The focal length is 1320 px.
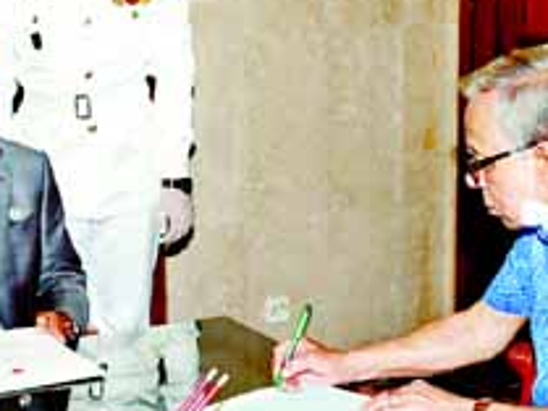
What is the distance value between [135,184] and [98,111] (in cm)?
23

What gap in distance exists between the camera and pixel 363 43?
15.4 feet

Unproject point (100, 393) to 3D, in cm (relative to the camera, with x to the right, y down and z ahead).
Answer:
(-28, 31, 214)

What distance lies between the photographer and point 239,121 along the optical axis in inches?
176

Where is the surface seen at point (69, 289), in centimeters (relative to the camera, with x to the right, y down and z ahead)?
(-43, 18, 276)

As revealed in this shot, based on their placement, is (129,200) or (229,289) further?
(229,289)

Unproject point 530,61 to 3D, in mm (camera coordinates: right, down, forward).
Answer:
(377, -215, 2026)

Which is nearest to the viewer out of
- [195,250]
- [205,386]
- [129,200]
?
[205,386]

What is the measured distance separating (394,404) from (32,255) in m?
1.07

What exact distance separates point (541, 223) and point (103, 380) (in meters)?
0.75

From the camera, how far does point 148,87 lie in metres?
3.82

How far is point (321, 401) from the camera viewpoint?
2.06 metres

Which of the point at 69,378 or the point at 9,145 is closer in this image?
the point at 69,378

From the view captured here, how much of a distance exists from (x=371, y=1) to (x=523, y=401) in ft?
8.17

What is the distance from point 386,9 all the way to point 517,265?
2551mm

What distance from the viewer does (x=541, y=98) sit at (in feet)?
6.59

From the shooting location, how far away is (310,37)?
4.58 meters

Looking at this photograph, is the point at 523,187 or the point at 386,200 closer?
the point at 523,187

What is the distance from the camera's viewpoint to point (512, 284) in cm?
234

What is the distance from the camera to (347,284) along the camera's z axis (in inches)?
190

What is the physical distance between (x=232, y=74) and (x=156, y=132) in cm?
74

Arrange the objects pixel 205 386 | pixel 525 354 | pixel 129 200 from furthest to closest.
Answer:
pixel 129 200 → pixel 525 354 → pixel 205 386

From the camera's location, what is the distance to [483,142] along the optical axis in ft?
6.73
